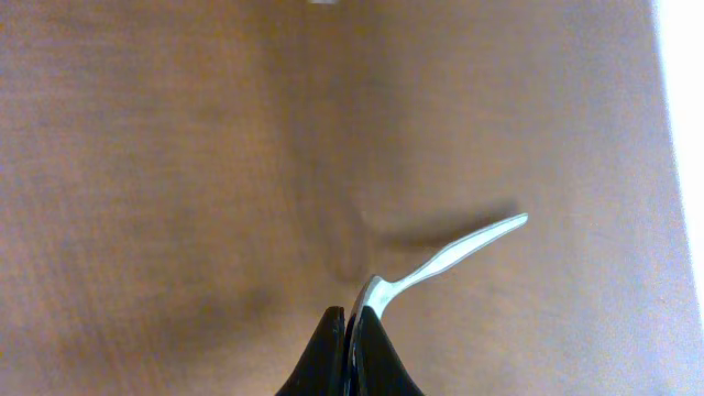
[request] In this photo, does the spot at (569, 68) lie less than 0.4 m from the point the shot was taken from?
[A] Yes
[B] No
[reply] A
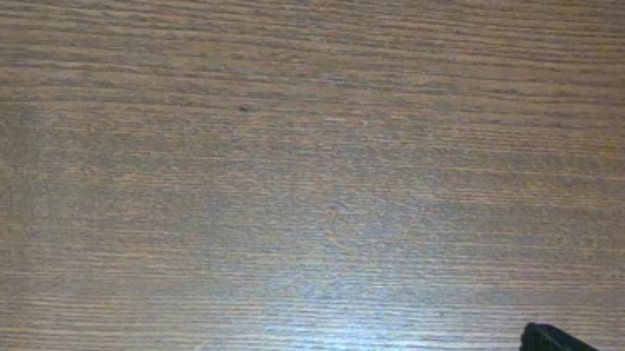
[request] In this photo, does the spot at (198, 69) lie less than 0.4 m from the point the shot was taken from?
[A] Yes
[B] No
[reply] A
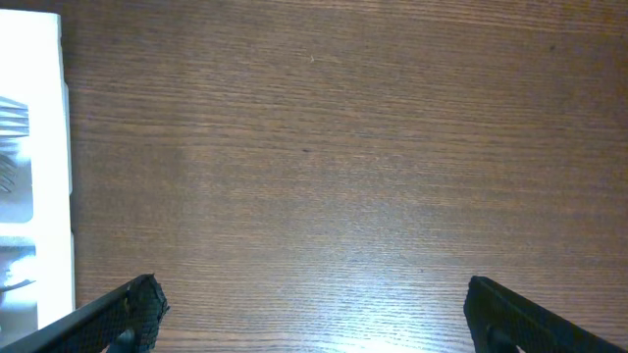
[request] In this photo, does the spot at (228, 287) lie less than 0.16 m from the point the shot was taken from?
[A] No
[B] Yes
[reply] A
